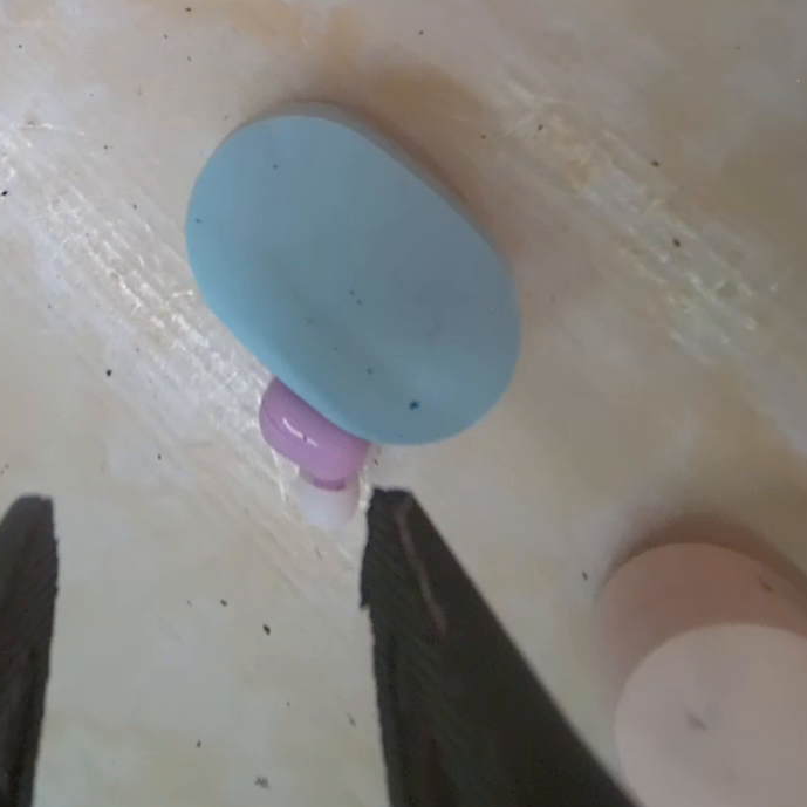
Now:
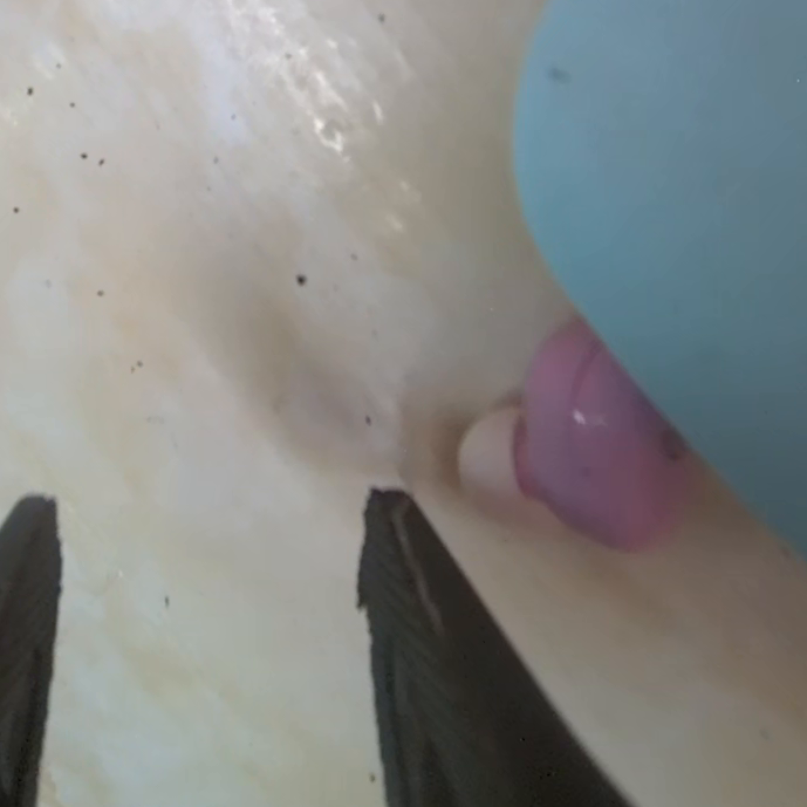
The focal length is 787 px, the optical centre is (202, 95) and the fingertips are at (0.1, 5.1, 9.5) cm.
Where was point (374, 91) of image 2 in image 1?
[135, 247]
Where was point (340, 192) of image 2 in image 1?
[125, 310]
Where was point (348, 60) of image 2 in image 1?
[120, 232]
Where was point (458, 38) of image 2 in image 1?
[172, 211]
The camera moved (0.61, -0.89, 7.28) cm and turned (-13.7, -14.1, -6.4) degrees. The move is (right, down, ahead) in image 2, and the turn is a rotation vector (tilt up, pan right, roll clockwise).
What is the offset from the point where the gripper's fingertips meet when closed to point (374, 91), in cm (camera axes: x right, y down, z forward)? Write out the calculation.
In image 1: (135, 247)
Lens distortion: small
With the camera's turn undone = (135, 247) rotated by (13.7, 14.1, 6.4) degrees = (324, 59)
Disparity in x = 324 - 374 = -50 px
Pixels from centre = 324 - 202 = 122 px
Depth = (focal length * move right - pixels from centre * move ahead) / disparity = (787 * 0.61 - 122 * 7.28) / (-50) = (480.07 - 888.16) / (-50) = -408.09 / (-50) = 8.2 cm
Right of the camera = (x - centre x) * depth / focal length = (374 - 202) * 8.2 / 787 = 1.8 cm
Down from the camera = (y - centre y) * depth / focal length = (91 - 95) * 8.2 / 787 = 0.0 cm
Offset = (right, down, depth) - fingertips = (1.8, 0.0, 8.2) - (0.1, 5.1, 9.5) = (1.7, -5.1, -1.3) cm
Is that point where the fingertips would close? no
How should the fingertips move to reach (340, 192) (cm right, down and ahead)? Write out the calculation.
In image 1: (125, 310)
Lens distortion: small, but non-square pixels can throw off triangulation
Estimated depth: about 9.6 cm
Right of the camera = (x - centre x) * depth / focal length = (340 - 202) * 9.6 / 787 = 1.7 cm
Down from the camera = (y - centre y) * depth / focal length = (192 - 95) * 9.6 / 787 = 1.2 cm
Offset = (right, down, depth) - fingertips = (1.7, 1.2, 9.6) - (0.1, 5.1, 9.5) = (1.6, -3.9, 0.1) cm
Is that point where the fingertips would close? no
